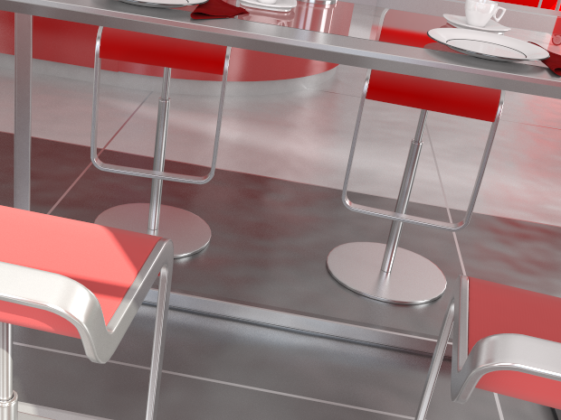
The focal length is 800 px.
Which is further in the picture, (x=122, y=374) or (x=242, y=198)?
(x=242, y=198)

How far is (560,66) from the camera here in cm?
142

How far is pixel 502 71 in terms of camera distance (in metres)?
1.34

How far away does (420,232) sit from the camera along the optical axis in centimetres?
317

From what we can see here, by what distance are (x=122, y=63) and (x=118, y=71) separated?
3.0 inches

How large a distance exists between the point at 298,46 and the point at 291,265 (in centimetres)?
149

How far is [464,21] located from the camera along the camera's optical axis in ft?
5.53

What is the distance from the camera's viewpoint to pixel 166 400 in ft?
6.54

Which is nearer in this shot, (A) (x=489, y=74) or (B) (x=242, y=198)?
(A) (x=489, y=74)

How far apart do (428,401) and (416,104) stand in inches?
47.7

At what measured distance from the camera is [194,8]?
1.46m

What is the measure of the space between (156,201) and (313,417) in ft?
3.48

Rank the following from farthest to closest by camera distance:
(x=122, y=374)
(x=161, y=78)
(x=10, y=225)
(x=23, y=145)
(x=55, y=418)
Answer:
1. (x=161, y=78)
2. (x=23, y=145)
3. (x=122, y=374)
4. (x=55, y=418)
5. (x=10, y=225)

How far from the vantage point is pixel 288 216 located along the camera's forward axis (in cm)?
312

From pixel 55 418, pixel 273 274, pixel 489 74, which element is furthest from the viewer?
pixel 273 274

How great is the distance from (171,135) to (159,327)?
2.54 metres

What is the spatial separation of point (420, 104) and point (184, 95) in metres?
2.21

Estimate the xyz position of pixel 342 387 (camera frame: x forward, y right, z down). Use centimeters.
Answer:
(216, 17, 48)

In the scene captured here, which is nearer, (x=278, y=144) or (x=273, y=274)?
(x=273, y=274)

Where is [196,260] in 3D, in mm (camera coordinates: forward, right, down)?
(2685, -282, 171)

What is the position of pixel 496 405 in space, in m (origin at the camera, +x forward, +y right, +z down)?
(2.21, 0.59, 0.53)

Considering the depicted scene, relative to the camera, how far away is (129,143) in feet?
11.8

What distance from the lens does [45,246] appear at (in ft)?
3.64
